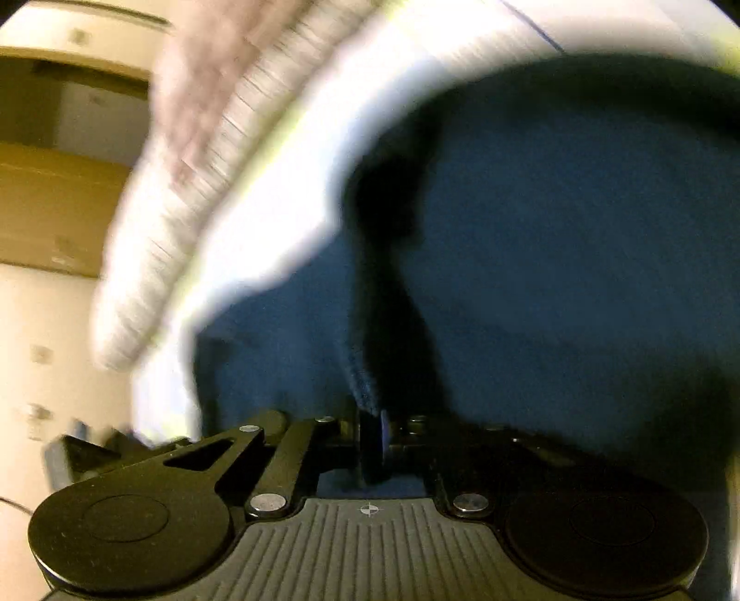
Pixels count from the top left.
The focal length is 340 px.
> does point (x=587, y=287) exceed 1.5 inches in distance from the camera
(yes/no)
Yes
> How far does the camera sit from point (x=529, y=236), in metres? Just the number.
0.108
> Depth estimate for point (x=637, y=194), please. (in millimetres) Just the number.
81
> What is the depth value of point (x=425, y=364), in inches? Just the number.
5.1
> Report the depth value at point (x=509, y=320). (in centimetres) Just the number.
11.2
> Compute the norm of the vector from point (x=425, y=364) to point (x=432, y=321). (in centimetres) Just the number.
1.6
